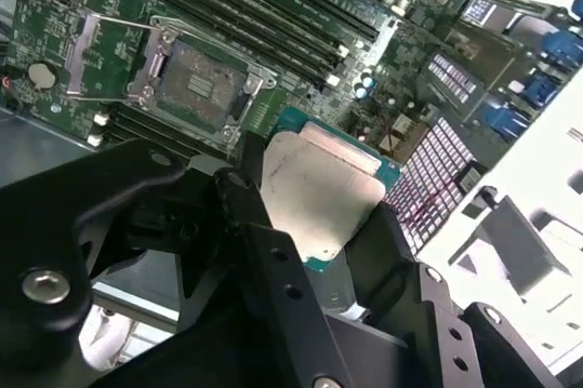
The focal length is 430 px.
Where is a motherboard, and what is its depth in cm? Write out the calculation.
Location: (184, 51)
Edges: (9, 54), (431, 54)
Span in the image = 431 - 9 = 422 px
Physical span ≈ 32.5 cm
Depth = focal length * physical span / span in the image = 430 * 32.5 / 422 = 33.1 cm
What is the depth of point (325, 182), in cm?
14.4
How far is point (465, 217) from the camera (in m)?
0.218
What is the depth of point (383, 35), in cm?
31.4
